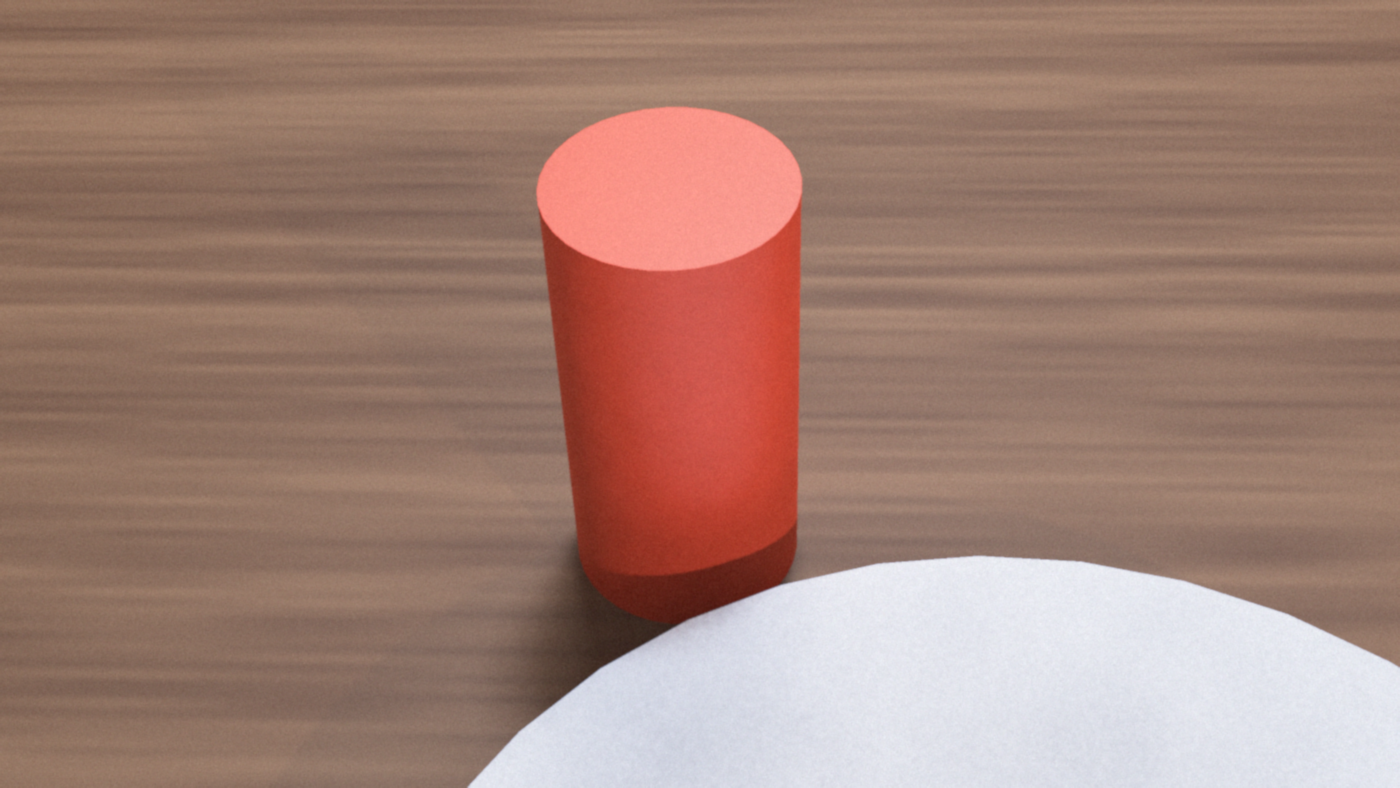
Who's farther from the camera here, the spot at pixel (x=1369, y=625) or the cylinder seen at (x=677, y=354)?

The spot at pixel (x=1369, y=625) is the more distant one.

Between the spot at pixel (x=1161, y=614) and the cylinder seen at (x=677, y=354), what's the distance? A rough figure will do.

My estimate is 0.07 m.

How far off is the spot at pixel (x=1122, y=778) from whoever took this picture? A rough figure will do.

0.22 m or so.

